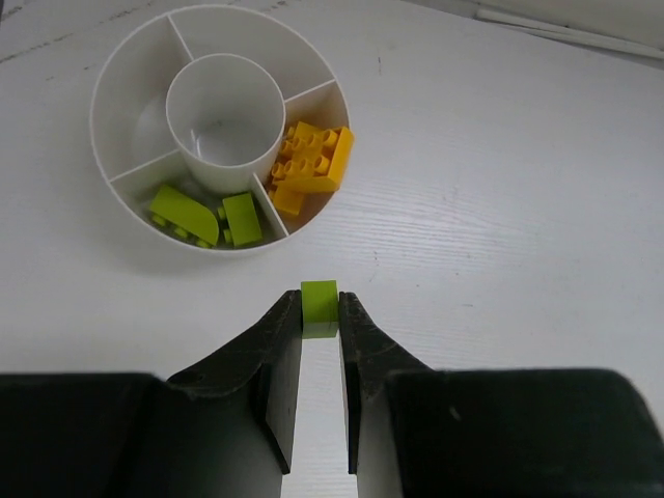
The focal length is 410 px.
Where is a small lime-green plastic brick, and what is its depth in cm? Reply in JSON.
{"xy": [319, 295], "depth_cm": 14.9}
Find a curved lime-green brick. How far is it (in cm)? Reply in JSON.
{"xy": [171, 204], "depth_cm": 26.0}
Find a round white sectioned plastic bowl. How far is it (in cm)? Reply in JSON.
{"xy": [236, 28], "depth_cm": 25.6}
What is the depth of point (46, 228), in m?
0.30
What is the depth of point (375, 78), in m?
0.36
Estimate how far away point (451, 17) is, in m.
0.38
